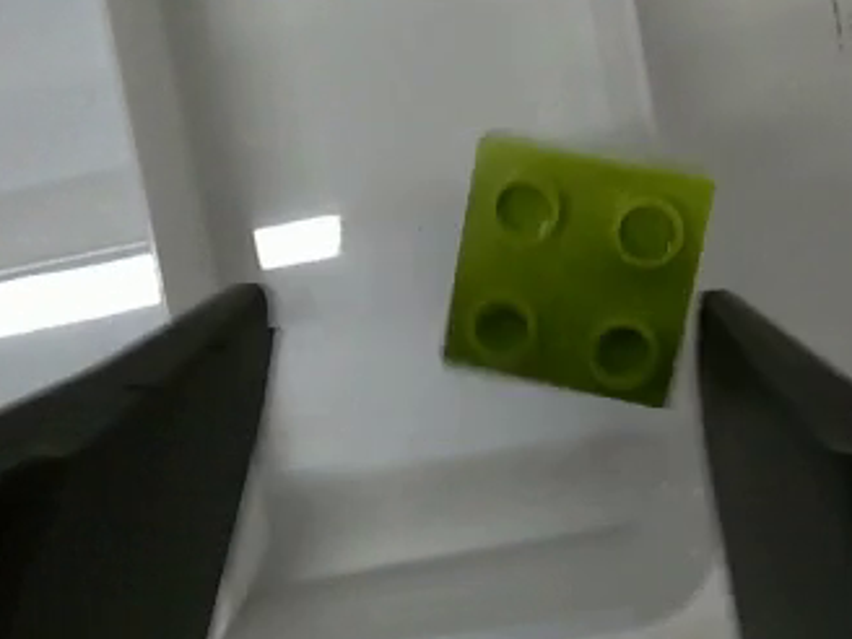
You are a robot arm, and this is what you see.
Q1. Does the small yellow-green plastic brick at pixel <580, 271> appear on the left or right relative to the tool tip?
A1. Right

